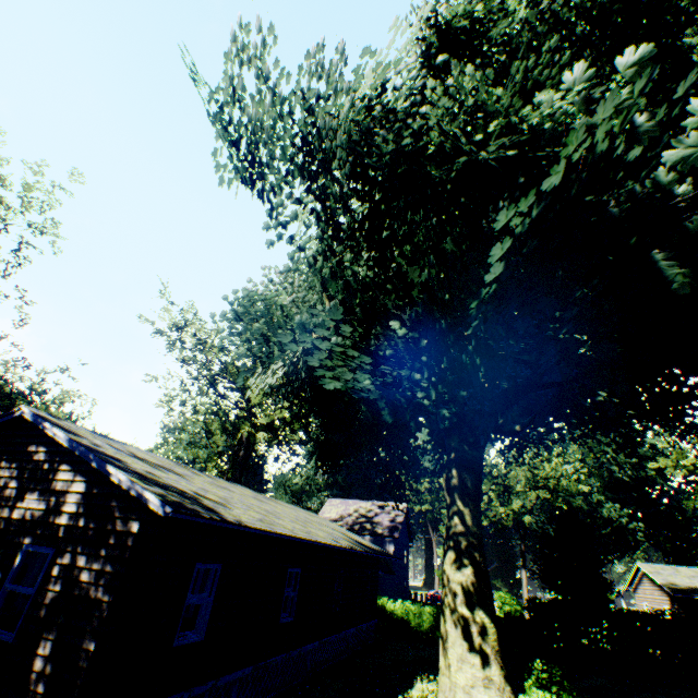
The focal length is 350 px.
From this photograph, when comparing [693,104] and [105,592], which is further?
[105,592]

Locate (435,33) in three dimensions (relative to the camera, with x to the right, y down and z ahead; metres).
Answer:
(2.19, -7.98, 8.82)

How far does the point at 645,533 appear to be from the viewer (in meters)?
70.9

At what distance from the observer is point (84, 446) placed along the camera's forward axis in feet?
26.8

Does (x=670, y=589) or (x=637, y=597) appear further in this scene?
(x=637, y=597)

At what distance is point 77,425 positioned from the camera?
10.9m

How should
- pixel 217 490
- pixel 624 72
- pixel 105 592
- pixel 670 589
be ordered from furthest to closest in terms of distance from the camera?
pixel 670 589 > pixel 217 490 > pixel 105 592 > pixel 624 72

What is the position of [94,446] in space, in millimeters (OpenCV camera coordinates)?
(-6408, 2456, 8781)

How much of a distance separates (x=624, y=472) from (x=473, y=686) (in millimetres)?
72271

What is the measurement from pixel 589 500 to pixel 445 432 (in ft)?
237

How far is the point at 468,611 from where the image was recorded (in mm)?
11578

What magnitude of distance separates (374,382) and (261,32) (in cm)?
862

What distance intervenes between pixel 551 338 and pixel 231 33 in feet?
33.9

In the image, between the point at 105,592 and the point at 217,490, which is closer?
the point at 105,592

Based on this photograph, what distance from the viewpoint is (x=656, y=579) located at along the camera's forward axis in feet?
96.9

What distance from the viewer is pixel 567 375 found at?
7.98m

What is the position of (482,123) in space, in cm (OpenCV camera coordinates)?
(307, -517, 802)

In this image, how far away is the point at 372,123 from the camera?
964cm

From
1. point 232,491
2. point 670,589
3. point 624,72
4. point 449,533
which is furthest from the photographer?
point 670,589

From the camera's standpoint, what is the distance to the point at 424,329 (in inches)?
334

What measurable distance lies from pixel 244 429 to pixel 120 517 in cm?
2254

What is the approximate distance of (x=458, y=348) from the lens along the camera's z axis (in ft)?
31.4

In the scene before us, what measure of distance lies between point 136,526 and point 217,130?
9961mm
